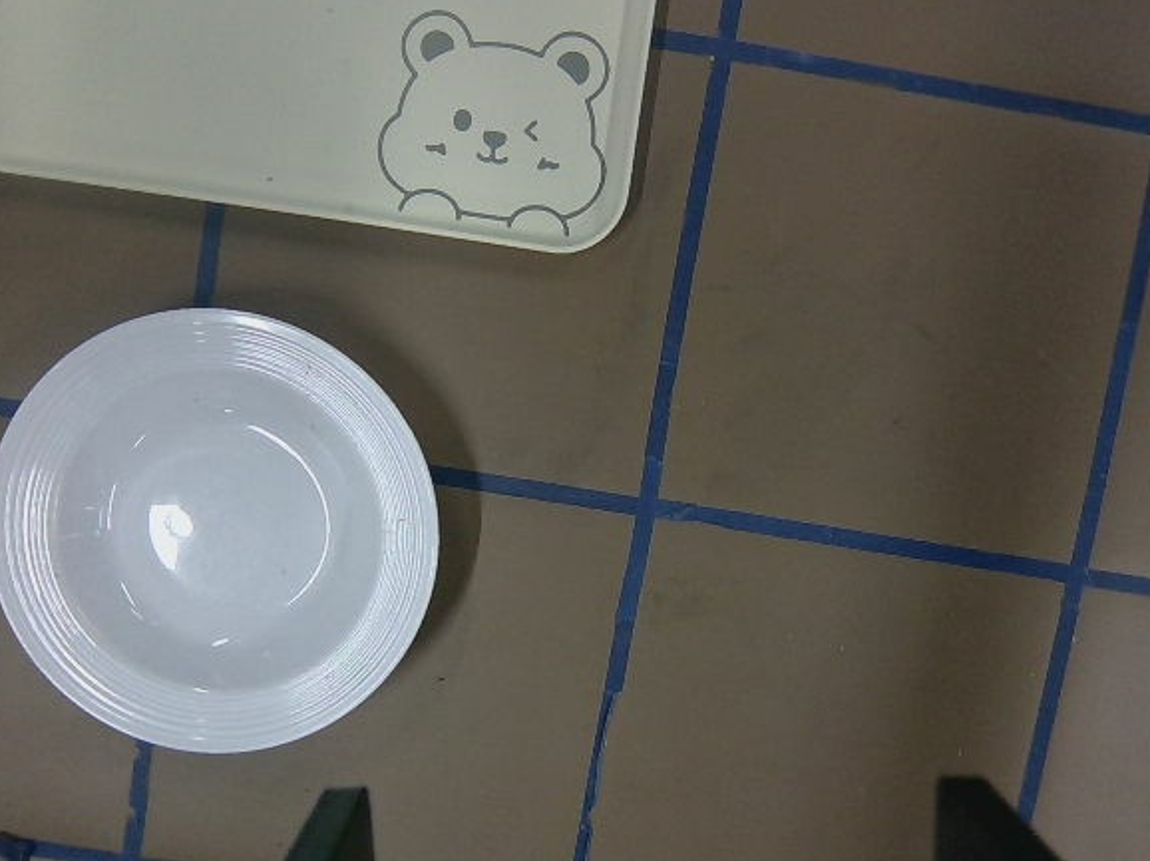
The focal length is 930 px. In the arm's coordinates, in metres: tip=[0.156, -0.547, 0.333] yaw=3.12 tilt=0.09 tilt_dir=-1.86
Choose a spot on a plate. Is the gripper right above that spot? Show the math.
Plate: at (213, 517)
Where the gripper would land: (590, 560)
Error right in the image ≈ -0.196 m
Error up in the image ≈ 0.029 m
Image right, in the arm's axes = (cos(yaw), sin(yaw)) = (cos(3.12), sin(3.12)) = (-1.000, 0.022)
Image up, in the arm's axes = (-sin(yaw), cos(yaw)) = (-0.022, -1.000)
Move = error right × image right + error up × image up = -0.196 × (-1.000, 0.022) + 0.029 × (-0.022, -1.000) = (0.195, -0.033) m
New position = tip + move = (0.156, -0.547) + (0.195, -0.033) = (0.351, -0.580) m
Distance to move = √(0.195² + (-0.033)²) = 0.198 m
Lined up (within 0.02 m)? 0.198 ≥ 0.02, so no
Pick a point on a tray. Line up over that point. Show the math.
Tray: at (476, 116)
Where the gripper would land: (590, 560)
Error right in the image ≈ -0.053 m
Error up in the image ≈ 0.231 m
Image right, in the arm's axes = (cos(yaw), sin(yaw)) = (cos(3.12), sin(3.12)) = (-1.000, 0.022)
Image up, in the arm's axes = (-sin(yaw), cos(yaw)) = (-0.022, -1.000)
Move = error right × image right + error up × image up = -0.053 × (-1.000, 0.022) + 0.231 × (-0.022, -1.000) = (0.048, -0.232) m
New position = tip + move = (0.156, -0.547) + (0.048, -0.232) = (0.204, -0.779) m
Distance to move = √(0.048² + (-0.232)²) = 0.237 m
Lined up before moving (within 0.02 m)? 0.237 ≥ 0.02, so no
